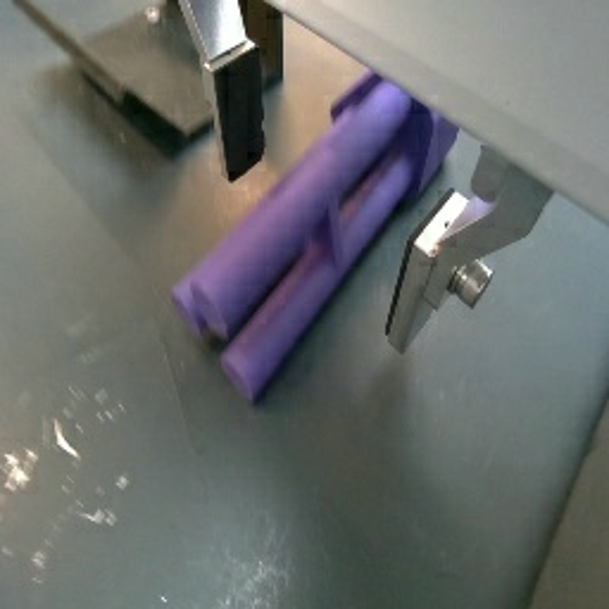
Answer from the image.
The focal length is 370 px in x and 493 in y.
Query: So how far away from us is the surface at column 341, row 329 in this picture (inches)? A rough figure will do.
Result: Approximately 6 in
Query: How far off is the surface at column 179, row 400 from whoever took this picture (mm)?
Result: Approximately 136 mm
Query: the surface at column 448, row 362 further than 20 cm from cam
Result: No
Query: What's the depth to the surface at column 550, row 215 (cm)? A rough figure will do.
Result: Approximately 18 cm
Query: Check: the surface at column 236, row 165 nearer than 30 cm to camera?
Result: Yes
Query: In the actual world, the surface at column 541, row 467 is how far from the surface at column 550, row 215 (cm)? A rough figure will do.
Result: Approximately 10 cm
